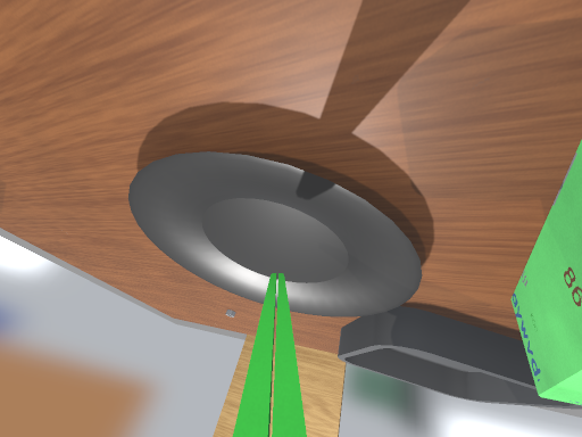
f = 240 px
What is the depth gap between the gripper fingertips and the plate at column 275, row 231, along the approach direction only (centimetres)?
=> 4.7 cm or so.
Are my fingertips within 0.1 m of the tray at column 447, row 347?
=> no
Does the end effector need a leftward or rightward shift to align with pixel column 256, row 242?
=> Pixel column 256, row 242? left.
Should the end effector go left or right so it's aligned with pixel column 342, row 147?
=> Right, as far as I can tell.
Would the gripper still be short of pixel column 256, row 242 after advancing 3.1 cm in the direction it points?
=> yes
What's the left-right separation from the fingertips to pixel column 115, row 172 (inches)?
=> 4.1 in left to line up with pixel column 115, row 172.
